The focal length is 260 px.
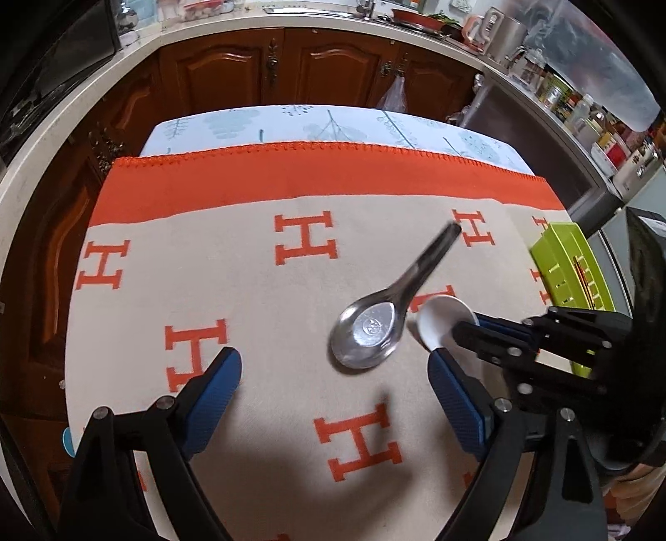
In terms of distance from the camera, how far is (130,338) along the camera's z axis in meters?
0.136

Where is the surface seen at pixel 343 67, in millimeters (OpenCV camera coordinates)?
(36, -667, 589)

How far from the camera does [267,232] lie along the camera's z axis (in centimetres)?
19.0

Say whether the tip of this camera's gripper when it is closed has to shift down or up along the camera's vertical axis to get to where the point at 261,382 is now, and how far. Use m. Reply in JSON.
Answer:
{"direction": "down", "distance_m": 0.027}

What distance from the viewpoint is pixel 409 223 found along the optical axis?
21.8 centimetres

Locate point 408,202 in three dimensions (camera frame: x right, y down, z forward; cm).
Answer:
(7.4, -7.7, 23.0)

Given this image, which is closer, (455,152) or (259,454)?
(259,454)

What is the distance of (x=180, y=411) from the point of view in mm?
68

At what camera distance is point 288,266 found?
181 millimetres

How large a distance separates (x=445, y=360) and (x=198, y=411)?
102 mm

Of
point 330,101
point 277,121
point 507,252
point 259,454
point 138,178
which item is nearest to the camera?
point 259,454

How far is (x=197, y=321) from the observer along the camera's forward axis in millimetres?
152

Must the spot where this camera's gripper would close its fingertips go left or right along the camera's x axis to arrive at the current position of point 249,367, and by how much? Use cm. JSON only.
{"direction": "left", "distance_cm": 5.1}

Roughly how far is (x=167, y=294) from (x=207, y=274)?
0.113 ft

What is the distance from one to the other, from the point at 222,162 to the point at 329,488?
285 mm

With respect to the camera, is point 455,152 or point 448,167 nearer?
point 448,167

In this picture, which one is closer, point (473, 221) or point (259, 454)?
point (259, 454)

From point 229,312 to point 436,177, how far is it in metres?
0.256

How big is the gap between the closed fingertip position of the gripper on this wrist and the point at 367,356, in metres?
0.034

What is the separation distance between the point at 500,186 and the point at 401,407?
0.324 meters

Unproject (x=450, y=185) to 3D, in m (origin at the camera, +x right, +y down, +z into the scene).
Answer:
(0.138, -0.111, 0.258)

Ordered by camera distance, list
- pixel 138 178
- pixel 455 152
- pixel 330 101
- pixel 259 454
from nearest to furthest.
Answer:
pixel 259 454 → pixel 138 178 → pixel 455 152 → pixel 330 101

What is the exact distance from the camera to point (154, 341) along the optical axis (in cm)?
14.0

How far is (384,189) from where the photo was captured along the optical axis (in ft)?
0.762

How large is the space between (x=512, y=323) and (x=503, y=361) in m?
0.036

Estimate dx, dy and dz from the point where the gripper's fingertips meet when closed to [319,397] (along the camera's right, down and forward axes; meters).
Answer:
(-0.007, 0.036, 0.016)

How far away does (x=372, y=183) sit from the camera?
23.3 cm
